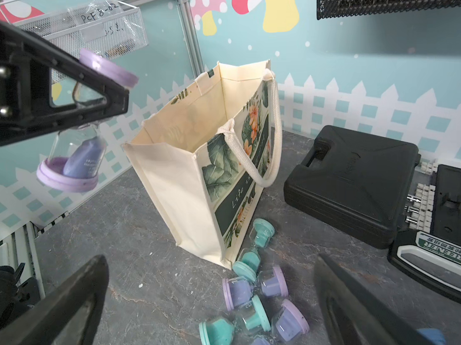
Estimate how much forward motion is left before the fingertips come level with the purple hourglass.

about 3.0 in

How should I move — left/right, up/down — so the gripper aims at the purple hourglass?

left 4.2 in / up 0.3 in

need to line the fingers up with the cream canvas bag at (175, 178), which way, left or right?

left

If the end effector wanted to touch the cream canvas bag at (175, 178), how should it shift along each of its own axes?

left 2.1 in / down 3.2 in / forward 7.6 in

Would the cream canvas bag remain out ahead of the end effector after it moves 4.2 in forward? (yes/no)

yes

